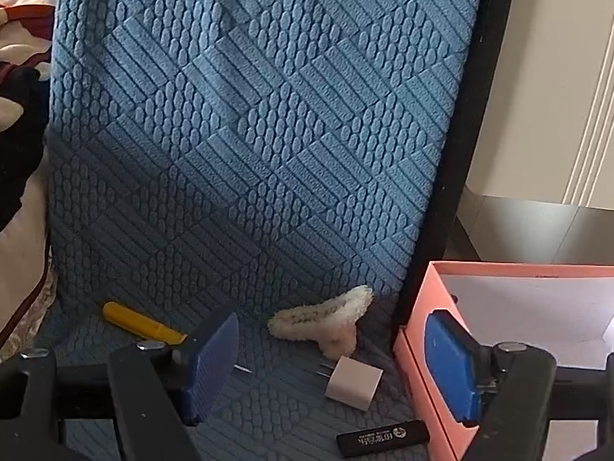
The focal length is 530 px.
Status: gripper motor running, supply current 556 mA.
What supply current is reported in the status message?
556 mA

Estimate the camera's range to the blue quilted seat cover at column 263, row 36. Give it in centimeters. Just the number.
42.0

Planning a pinch grasp on the white plug adapter at column 353, row 380: how wide is it? Give it in centimeters. Just the number.
4.3

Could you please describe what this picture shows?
A two-fingered gripper is positioned above a blue textured cover on which several small items rest, with an open pink box to the right.

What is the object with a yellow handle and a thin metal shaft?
A screwdriver

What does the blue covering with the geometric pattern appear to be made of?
Textured fabric

